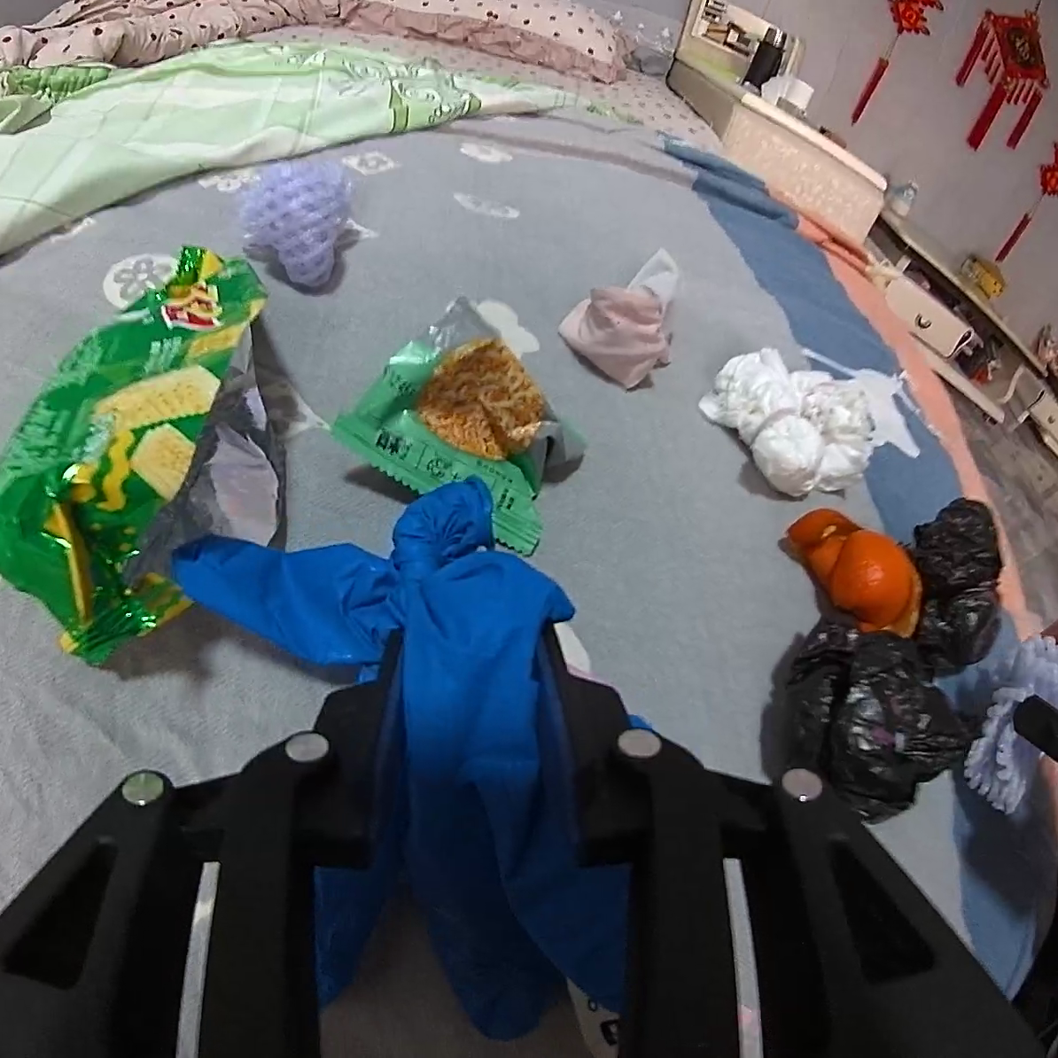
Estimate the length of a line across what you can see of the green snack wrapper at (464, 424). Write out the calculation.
Real size ≈ 6.9 cm
Opposite edges: (390, 359), (538, 490)
Size in the image = √((538 − 390)² + (490 − 359)²) = 198 px
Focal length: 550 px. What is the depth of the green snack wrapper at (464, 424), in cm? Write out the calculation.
Depth = focal length × real size / size in the image = 550 × 6.9 / 198 = 19.2 cm
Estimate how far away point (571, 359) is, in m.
0.26
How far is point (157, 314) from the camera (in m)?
0.16
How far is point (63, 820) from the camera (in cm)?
9.9
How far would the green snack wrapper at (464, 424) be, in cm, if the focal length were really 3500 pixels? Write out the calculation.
Depth = focal length × real size / size in the image = 3500 × 6.9 / 198 = 122.0 cm
